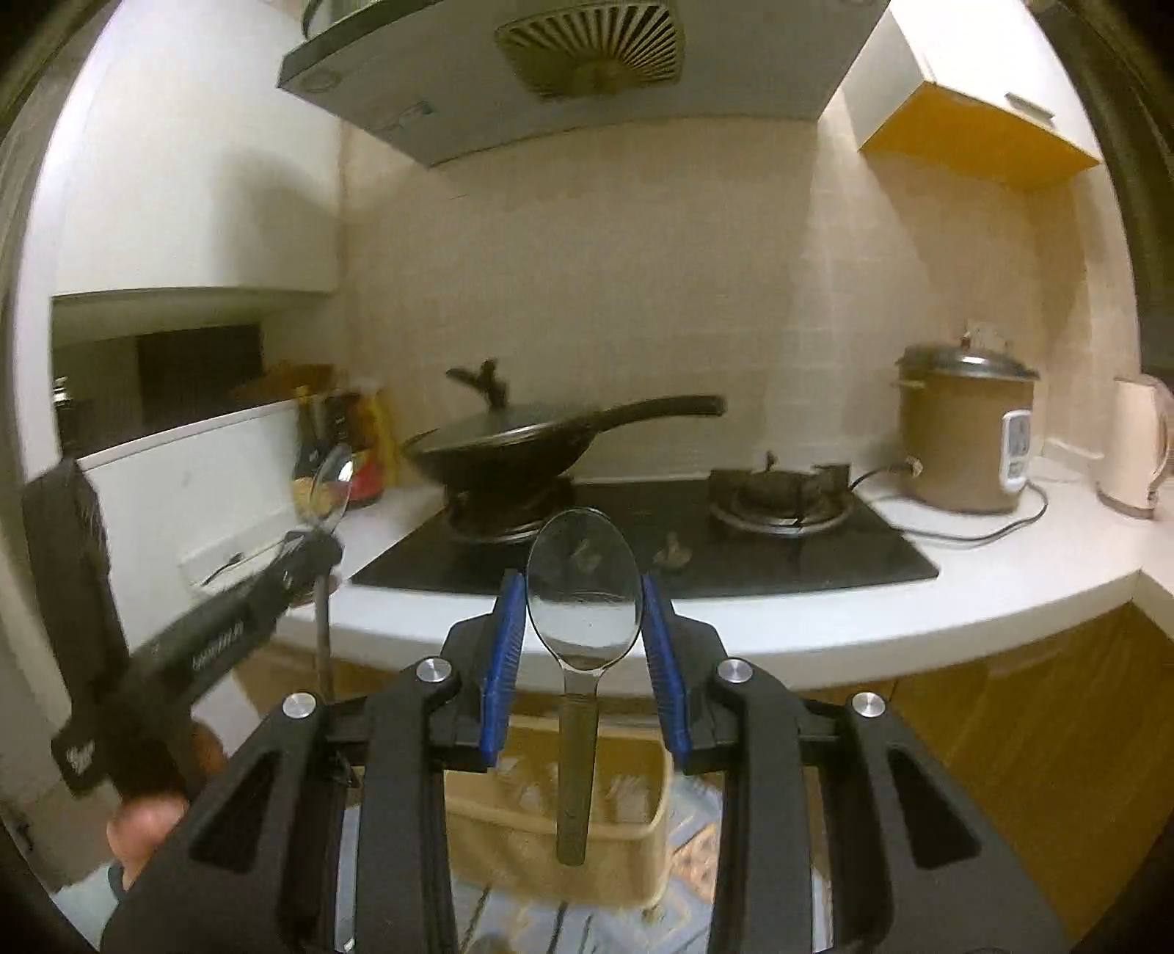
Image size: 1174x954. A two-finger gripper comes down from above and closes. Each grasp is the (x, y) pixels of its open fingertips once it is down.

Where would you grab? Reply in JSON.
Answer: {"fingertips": [[643, 569], [696, 557]]}

